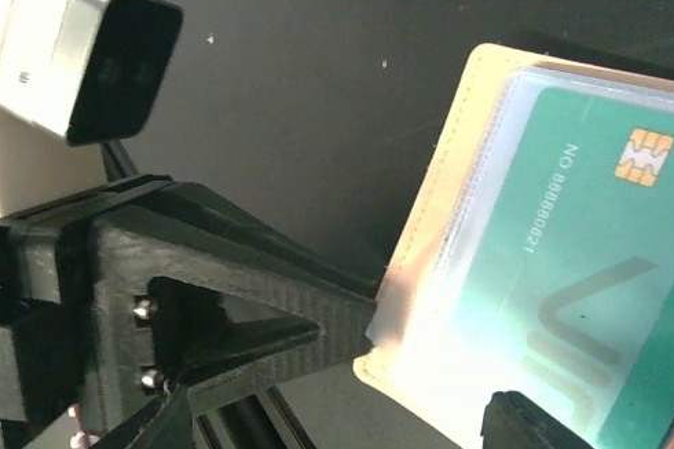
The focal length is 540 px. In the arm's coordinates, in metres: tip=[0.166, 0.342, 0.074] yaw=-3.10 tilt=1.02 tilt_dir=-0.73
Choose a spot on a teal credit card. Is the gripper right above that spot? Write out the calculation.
Teal credit card: pixel (626, 234)
Where the gripper would land: (540, 392)
Gap right in the image ~ 0.031 m
Gap up in the image ~ 0.035 m
Image right, in the arm's axes = (cos(yaw), sin(yaw)) = (cos(-3.10), sin(-3.10)) = (-0.999, -0.042)
Image up, in the arm's axes = (-sin(yaw), cos(yaw)) = (0.042, -0.999)
Move = gap right * image right + gap up * image up = 0.031 * (-0.999, -0.042) + 0.035 * (0.042, -0.999) = (-0.029, -0.036) m
Target = tip + move = (0.166, 0.342) + (-0.029, -0.036) = (0.137, 0.306) m
Distance to move = sqrt((-0.029)**2 + (-0.036)**2) = 0.046 m
Lined up (within 0.02 m)? 0.046 >= 0.02, so no
